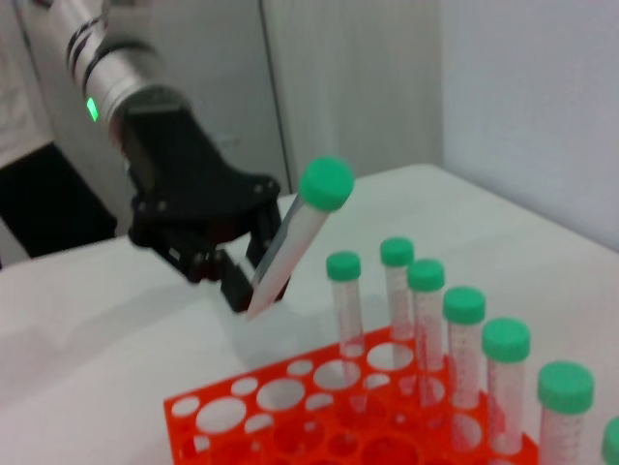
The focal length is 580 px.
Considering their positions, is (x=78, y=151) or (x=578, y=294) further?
(x=78, y=151)

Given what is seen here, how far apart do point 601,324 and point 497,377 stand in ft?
0.84

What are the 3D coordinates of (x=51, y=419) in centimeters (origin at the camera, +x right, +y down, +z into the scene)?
(-20.6, 14.5, 46.2)

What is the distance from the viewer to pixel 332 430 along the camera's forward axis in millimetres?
355

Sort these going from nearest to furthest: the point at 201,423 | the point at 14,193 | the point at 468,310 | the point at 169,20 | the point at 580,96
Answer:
the point at 468,310, the point at 201,423, the point at 580,96, the point at 14,193, the point at 169,20

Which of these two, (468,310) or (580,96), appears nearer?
(468,310)

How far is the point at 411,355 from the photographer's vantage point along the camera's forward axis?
0.40 m

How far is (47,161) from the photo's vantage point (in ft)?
4.52

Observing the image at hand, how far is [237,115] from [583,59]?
4.922 ft

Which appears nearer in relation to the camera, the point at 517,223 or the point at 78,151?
the point at 517,223

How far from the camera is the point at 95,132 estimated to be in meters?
2.00

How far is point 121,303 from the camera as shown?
0.61 metres

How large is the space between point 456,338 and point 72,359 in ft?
1.21

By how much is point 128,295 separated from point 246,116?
142.7 centimetres

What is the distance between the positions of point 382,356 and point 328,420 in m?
0.09

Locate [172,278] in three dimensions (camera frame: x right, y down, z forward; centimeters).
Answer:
(-15.9, 4.9, 65.2)

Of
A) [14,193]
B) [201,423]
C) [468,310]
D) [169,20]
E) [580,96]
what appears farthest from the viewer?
[169,20]

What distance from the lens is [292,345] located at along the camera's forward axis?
0.51 m

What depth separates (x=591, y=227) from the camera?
63.6cm

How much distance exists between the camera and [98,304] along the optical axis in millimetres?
618

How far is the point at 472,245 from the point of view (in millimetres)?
644

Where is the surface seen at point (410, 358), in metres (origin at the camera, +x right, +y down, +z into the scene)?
(0.064, 0.084, 0.397)

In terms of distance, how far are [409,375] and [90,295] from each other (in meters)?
0.40
